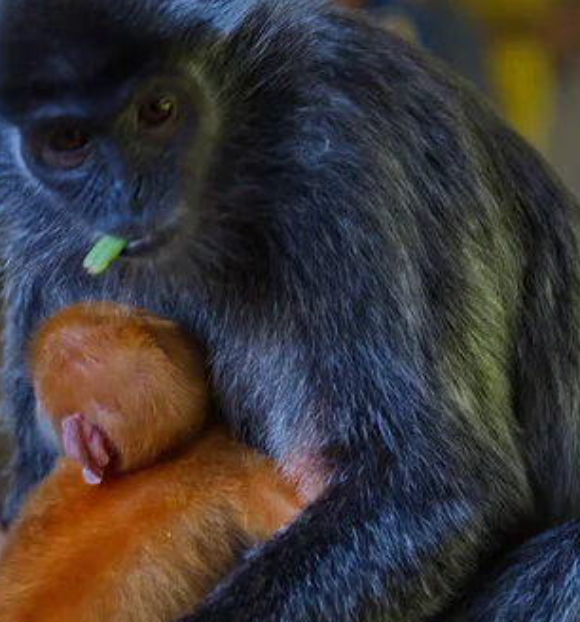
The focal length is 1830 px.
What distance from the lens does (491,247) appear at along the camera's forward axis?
1.86 meters

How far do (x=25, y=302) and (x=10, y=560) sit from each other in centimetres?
42

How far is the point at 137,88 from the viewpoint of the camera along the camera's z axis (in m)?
1.73

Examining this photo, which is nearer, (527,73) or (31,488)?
(31,488)

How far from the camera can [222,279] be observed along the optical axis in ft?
6.06

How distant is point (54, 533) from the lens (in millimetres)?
1590

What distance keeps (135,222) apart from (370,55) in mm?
300

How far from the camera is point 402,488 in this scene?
170cm

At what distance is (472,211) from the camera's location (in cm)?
184

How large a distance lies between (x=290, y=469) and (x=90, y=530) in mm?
253

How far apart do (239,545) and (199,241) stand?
319 millimetres

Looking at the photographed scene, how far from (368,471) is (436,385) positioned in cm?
10

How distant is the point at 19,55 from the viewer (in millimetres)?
1682

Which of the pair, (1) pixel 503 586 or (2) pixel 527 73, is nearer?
(1) pixel 503 586

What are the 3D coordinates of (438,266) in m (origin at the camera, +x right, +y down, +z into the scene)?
(0.14, -0.04, 1.78)

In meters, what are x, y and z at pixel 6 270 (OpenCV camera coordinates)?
(-0.31, -0.04, 1.99)

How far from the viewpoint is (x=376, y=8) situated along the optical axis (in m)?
3.51

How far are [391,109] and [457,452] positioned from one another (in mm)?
360

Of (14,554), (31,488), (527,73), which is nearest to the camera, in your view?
(14,554)

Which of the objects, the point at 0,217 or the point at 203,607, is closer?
the point at 203,607

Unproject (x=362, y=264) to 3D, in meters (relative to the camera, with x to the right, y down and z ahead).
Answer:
(0.07, -0.04, 1.76)

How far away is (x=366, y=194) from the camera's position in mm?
1779

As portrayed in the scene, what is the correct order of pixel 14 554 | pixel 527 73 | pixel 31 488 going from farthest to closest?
pixel 527 73
pixel 31 488
pixel 14 554
